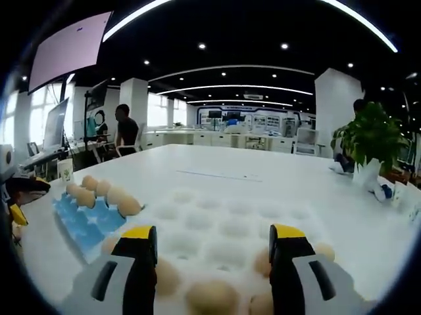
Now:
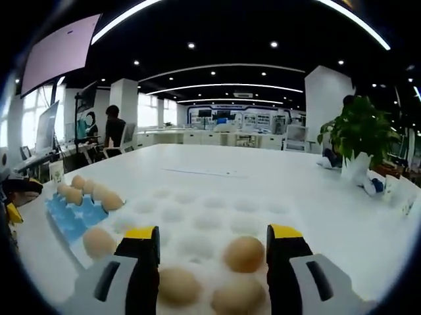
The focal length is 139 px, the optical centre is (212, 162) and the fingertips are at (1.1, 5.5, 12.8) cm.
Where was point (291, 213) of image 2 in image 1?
[311, 219]
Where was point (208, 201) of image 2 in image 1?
[227, 206]
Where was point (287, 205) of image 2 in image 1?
[307, 211]
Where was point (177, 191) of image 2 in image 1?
[194, 194]
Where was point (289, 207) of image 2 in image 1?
[309, 213]
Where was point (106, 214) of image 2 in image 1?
[123, 220]
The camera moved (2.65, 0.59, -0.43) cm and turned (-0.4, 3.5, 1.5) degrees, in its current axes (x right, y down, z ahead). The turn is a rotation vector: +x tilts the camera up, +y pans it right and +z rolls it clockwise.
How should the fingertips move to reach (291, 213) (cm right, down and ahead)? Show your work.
Same point in image 1: (311, 219)
Lens distortion: too large to triangulate
Depth by eye: about 19.2 cm
Right of the camera: about 12.9 cm
Down from the camera: about 8.4 cm
From the fingertips = (right, down, depth) - fingertips = (12.9, 8.4, 19.2) - (1.1, 5.5, 12.8) = (11.8, 2.9, 6.4) cm
Between the fingers? no
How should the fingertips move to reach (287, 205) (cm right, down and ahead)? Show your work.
Same point in image 1: (307, 211)
Lens distortion: too large to triangulate
Depth by eye: about 21.5 cm
Right of the camera: about 13.4 cm
Down from the camera: about 7.7 cm
From the fingertips = (right, down, depth) - fingertips = (13.4, 7.7, 21.5) - (1.1, 5.5, 12.8) = (12.3, 2.2, 8.7) cm
Between the fingers? no
